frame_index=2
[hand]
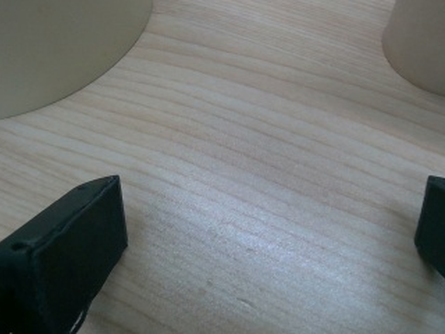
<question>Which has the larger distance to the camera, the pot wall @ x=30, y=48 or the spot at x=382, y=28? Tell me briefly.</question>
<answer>Probably the spot at x=382, y=28.</answer>
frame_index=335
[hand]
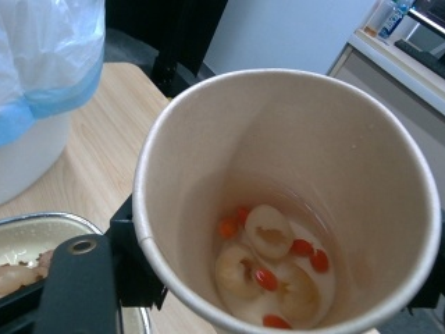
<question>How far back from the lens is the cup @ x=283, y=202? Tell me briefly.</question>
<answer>Roughly 14.4 cm from the viewpoint.</answer>
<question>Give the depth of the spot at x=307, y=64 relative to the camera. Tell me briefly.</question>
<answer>145.1 cm, roughly.</answer>
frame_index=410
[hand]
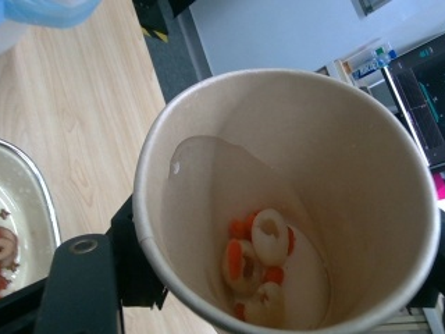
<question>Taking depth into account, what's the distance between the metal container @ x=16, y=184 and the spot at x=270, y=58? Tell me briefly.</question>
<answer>Just about 147.0 cm.</answer>
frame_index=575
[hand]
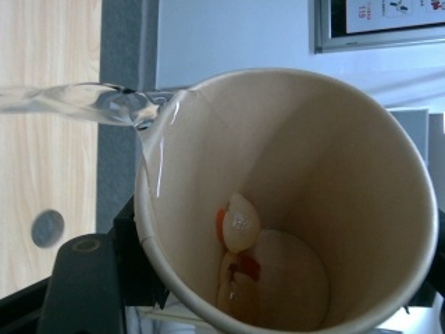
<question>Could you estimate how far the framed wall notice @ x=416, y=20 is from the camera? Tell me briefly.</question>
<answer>Estimated at 125.8 cm.</answer>
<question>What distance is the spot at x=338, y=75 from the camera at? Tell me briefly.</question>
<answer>About 137.1 cm from the camera.</answer>
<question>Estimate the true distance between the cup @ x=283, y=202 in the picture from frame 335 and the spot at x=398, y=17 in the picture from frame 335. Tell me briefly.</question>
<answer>~153.5 cm</answer>
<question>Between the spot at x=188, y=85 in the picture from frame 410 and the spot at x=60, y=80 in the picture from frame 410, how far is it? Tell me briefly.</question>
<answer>It comes to 128.0 cm.</answer>
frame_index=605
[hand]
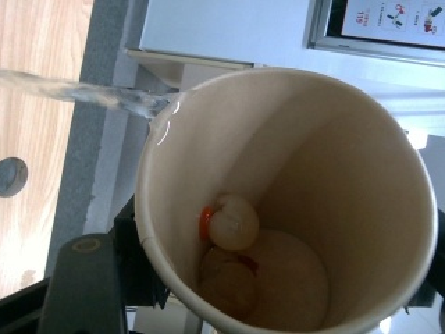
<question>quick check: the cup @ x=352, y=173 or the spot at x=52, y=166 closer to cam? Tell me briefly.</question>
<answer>The cup @ x=352, y=173 sits closer.</answer>
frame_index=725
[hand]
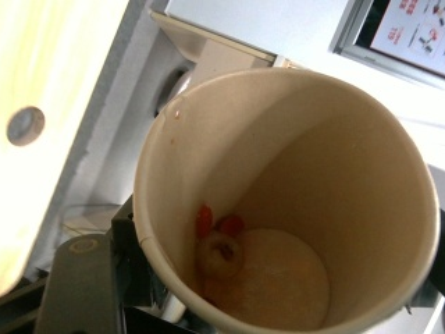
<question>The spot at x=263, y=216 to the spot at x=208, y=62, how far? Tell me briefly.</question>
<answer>The distance is about 142.4 cm.</answer>
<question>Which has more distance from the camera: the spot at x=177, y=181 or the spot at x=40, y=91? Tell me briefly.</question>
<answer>I'd go with the spot at x=40, y=91.</answer>
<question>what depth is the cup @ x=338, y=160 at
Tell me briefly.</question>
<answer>It's about 11.4 cm away.</answer>
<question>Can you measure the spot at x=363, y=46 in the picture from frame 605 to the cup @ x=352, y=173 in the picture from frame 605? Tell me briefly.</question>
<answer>They're about 149.3 cm apart.</answer>
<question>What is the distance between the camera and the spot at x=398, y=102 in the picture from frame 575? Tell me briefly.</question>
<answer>178.0 cm.</answer>
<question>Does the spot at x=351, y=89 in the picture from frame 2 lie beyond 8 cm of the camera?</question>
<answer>Yes</answer>
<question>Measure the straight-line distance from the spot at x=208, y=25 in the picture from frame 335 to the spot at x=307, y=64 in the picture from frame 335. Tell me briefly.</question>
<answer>I get 51.5 cm.</answer>
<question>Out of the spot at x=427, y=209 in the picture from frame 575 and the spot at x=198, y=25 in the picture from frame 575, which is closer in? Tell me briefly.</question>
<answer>The spot at x=427, y=209 in the picture from frame 575, it seems.</answer>
